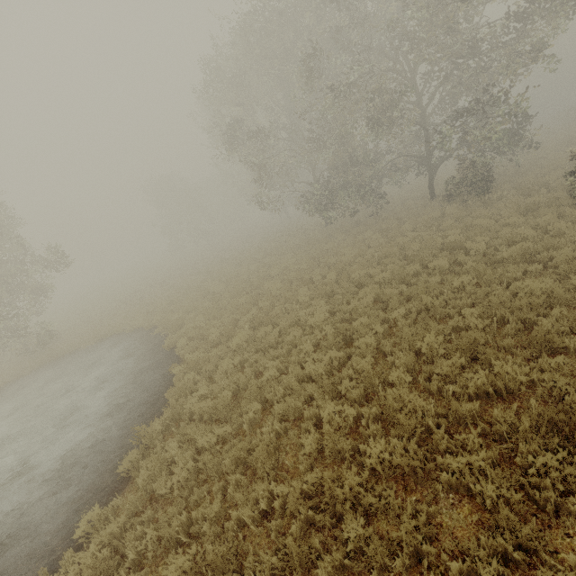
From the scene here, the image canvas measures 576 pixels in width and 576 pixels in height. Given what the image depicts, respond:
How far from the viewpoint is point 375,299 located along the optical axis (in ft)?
33.8

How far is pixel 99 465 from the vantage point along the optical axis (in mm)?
7562

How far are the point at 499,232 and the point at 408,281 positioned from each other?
4407 millimetres

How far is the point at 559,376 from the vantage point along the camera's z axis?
16.2ft

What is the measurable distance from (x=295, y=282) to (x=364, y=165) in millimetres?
11060

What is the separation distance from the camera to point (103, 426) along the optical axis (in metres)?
9.30

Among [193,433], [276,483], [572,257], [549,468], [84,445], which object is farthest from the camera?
[84,445]

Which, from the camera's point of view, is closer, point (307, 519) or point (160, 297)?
point (307, 519)

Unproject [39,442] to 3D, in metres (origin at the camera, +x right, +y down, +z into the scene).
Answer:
(-8.51, 5.28, 9.84)

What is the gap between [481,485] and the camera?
3.98 m

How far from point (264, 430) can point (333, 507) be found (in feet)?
7.20

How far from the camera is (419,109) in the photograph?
715 inches

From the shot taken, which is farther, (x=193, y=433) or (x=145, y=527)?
(x=193, y=433)

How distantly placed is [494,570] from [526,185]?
18.4 metres

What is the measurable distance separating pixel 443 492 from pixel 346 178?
1979 cm

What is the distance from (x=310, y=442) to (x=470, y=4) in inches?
725

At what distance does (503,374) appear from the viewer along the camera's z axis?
206 inches

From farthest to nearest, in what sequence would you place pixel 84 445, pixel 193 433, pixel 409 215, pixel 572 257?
pixel 409 215
pixel 84 445
pixel 572 257
pixel 193 433

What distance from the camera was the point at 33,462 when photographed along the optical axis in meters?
8.87

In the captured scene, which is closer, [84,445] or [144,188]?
[84,445]

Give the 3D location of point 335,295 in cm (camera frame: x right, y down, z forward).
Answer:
(185, 30, 1126)

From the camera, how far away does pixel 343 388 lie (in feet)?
21.0

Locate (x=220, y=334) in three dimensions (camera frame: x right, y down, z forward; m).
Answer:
(-2.64, 1.80, 11.20)
